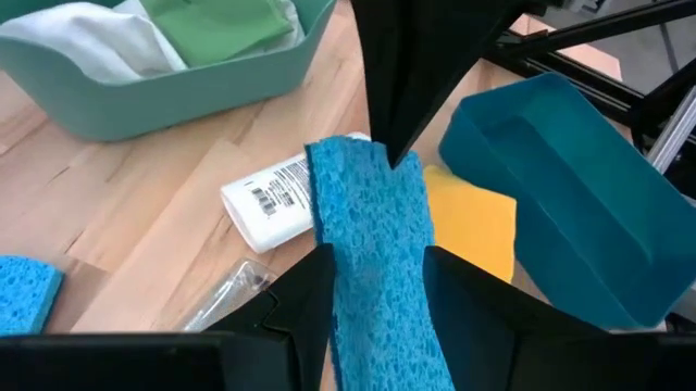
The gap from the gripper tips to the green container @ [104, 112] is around 10.5 in.
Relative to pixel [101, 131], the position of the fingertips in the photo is lower.
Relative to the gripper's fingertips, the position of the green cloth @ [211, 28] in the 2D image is higher.
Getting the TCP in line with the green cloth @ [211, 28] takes 5.3 in to the left and 3.6 in up.
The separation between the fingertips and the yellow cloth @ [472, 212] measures 9.0 in.
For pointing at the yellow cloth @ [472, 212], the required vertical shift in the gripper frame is down.
